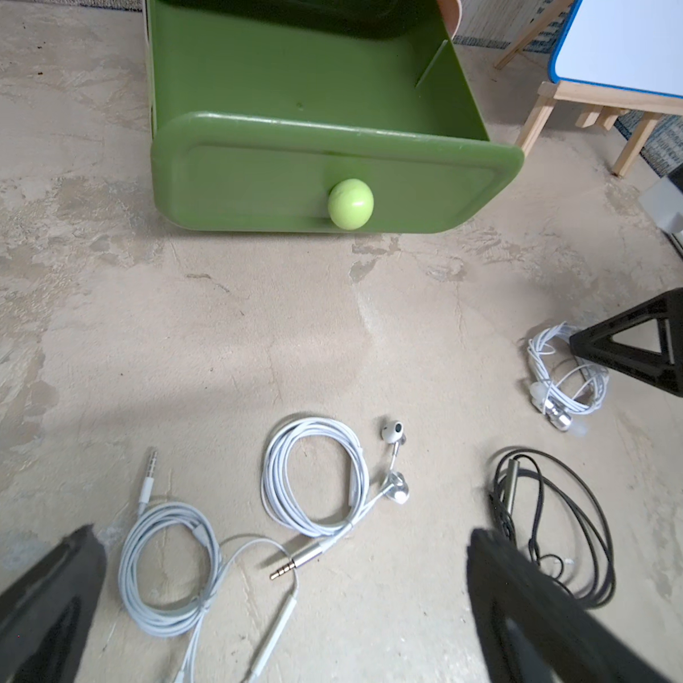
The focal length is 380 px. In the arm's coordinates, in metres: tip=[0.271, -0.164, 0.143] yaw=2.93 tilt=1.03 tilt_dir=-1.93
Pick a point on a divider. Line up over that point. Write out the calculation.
Divider: pixel (433, 64)
Where the gripper would land: (229, 564)
Error right in the picture ≈ 0.107 m
Error up in the picture ≈ 0.284 m
Picture right, in the arm's axes = (cos(yaw), sin(yaw)) = (cos(2.93), sin(2.93)) = (-0.978, 0.210)
Picture up, in the arm's axes = (-sin(yaw), cos(yaw)) = (-0.210, -0.978)
Move = error right · picture right + error up · picture up = 0.107 · (-0.978, 0.210) + 0.284 · (-0.210, -0.978) = (-0.164, -0.255) m
Target = tip + move = (0.271, -0.164) + (-0.164, -0.255) = (0.107, -0.419) m
Length of the move = √((-0.164)² + (-0.255)²) = 0.303 m
Lined up before the move (within 0.02 m)? 0.303 ≥ 0.02, so no
